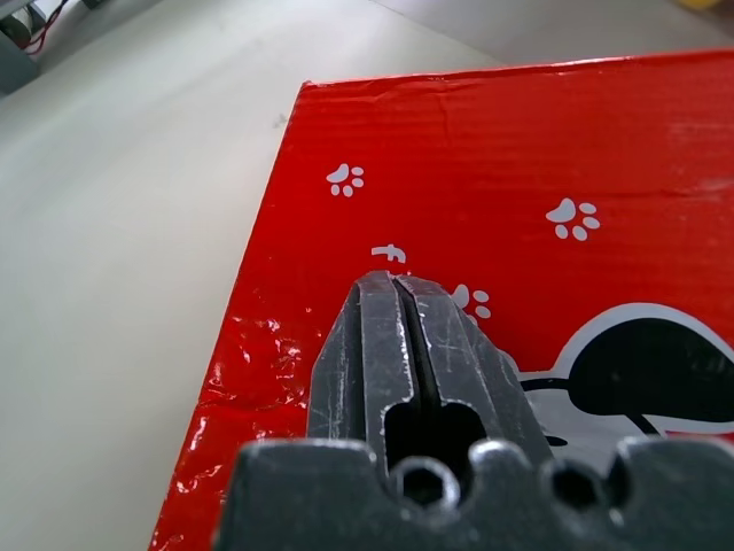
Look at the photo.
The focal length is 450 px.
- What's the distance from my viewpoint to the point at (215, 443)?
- Approx. 10.8 cm.
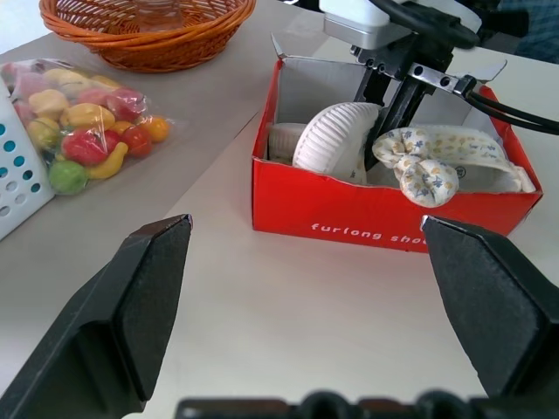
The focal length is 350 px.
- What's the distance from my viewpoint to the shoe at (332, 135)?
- Approx. 22.1 cm.
